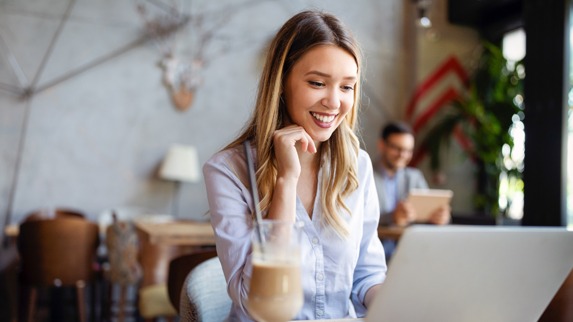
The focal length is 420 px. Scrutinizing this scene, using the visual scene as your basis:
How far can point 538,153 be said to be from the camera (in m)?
2.85

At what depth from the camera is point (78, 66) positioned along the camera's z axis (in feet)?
14.0

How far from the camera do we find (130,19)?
4445 millimetres

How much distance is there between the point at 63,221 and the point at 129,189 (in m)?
1.54

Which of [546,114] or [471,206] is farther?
[471,206]

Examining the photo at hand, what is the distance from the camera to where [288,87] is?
126 centimetres

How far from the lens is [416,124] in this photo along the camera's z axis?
17.4 ft

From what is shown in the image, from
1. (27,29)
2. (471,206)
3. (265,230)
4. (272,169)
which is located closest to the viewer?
(265,230)

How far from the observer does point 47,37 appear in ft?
13.6

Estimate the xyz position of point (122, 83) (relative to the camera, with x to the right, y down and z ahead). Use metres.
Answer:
(-1.72, -0.81, 4.42)

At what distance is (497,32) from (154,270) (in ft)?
15.6

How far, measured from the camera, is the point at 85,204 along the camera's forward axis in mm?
4254

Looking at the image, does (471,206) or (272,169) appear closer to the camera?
(272,169)

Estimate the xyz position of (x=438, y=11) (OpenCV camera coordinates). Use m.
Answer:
(1.90, -1.87, 5.24)

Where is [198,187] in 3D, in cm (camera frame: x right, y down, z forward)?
(-97, 29, 467)

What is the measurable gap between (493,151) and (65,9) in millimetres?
4625

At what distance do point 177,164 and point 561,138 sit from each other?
324 centimetres

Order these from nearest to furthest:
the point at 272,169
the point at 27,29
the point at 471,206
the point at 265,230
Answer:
1. the point at 265,230
2. the point at 272,169
3. the point at 27,29
4. the point at 471,206

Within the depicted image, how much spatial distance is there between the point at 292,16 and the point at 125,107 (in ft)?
11.7

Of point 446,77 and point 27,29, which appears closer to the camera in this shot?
point 27,29

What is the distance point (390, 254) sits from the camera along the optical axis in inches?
129

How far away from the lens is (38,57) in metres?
4.15

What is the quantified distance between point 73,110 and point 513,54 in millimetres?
4970
